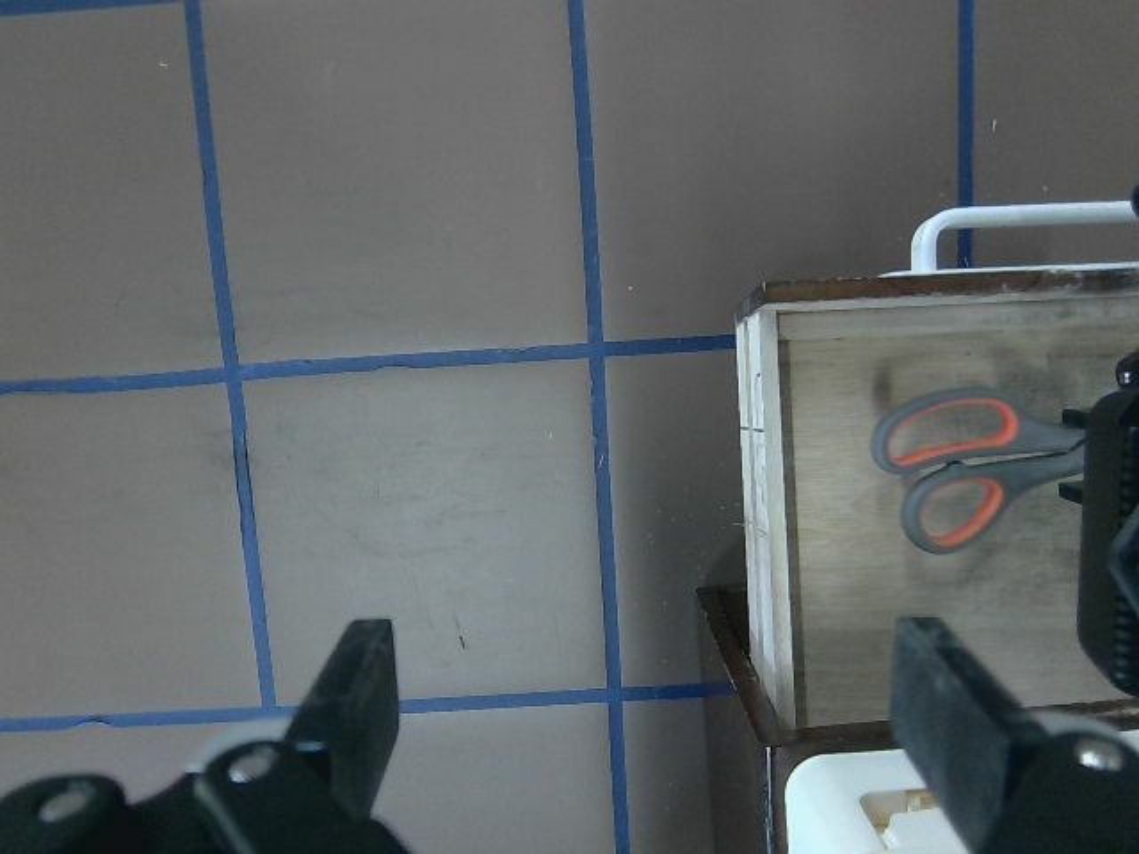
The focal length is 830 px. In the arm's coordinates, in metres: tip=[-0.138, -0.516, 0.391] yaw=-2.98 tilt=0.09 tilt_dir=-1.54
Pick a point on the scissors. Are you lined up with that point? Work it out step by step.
Scissors: at (1042, 452)
Going straight down, the gripper lands at: (608, 415)
Gap right in the image ~ 0.220 m
Gap up in the image ~ -0.010 m
Image right, in the arm's axes = (cos(yaw), sin(yaw)) = (cos(-2.98), sin(-2.98)) = (-0.987, -0.161)
Image up, in the arm's axes = (-sin(yaw), cos(yaw)) = (0.161, -0.987)
Move = gap right * image right + gap up * image up = 0.220 * (-0.987, -0.161) + (-0.010) * (0.161, -0.987) = (-0.219, -0.026) m
New position = tip + move = (-0.138, -0.516) + (-0.219, -0.026) = (-0.357, -0.542) m
Length of the move = sqrt((-0.219)**2 + (-0.026)**2) = 0.221 m
Lined up (within 0.02 m)? 0.221 >= 0.02, so no
